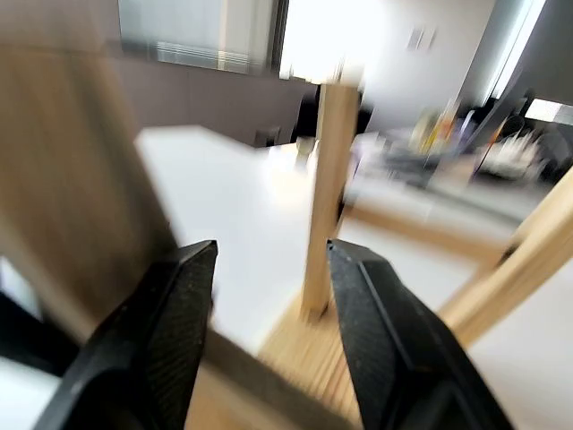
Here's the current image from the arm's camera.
Range to the spot at pixel [284, 411]? Report lengths in cm. -> 8.4 cm.
How far into the scene is the spot at pixel [69, 284], counting from the camera? Report lengths in cm. -> 7.1 cm.
Checking: how far is the spot at pixel [334, 133] from my camera right now? Report lengths in cm. -> 16.7 cm.
What's the depth to the spot at pixel [297, 323]? Report lengths in cm. -> 26.3 cm.
Relative to the camera, is the spot at pixel [297, 347] farther off than the spot at pixel [364, 260]? Write 1 for yes and 0 for no. -> 1
